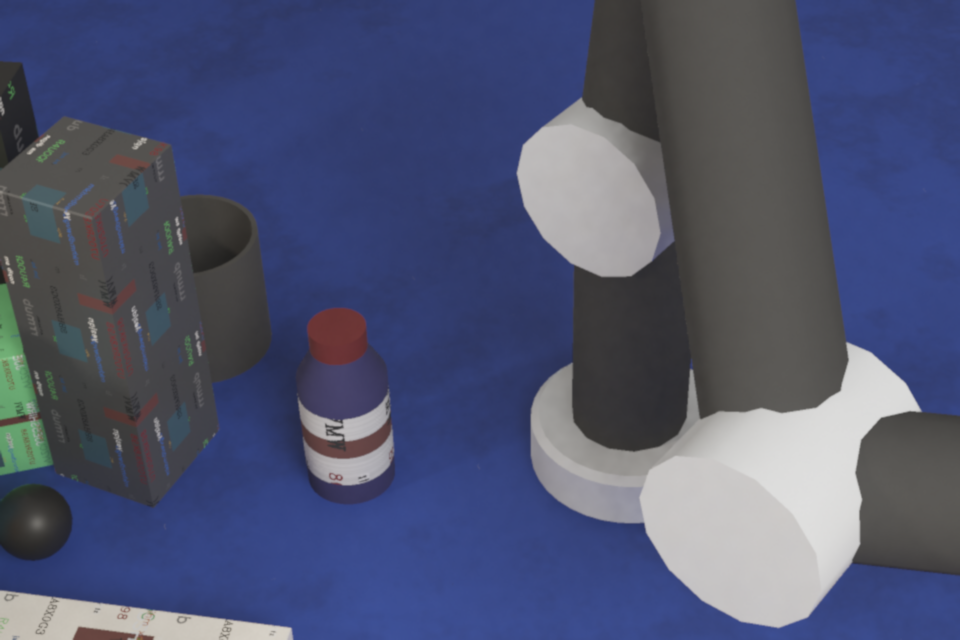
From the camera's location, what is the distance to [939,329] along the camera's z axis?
101.7cm

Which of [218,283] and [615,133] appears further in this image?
[218,283]

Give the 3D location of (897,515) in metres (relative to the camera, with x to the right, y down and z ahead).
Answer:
(0.156, 0.073, 0.640)

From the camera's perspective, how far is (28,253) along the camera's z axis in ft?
2.729

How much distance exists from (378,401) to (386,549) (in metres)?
0.079

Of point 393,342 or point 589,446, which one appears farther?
point 393,342

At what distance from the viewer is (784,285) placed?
0.652 metres

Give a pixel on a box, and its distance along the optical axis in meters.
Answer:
[107,307], 0.830 meters

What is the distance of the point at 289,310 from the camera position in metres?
1.046

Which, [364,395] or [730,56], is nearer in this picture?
[730,56]

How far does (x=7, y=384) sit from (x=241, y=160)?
31.4cm

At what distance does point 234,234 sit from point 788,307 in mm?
449

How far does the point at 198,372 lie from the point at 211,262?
12.5 centimetres

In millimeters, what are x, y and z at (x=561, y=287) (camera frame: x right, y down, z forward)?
(50, -20, 1056)

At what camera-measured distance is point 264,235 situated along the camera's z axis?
1.104 m

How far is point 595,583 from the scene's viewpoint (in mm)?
873

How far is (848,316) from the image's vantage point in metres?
1.029

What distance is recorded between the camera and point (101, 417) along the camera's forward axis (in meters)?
0.889
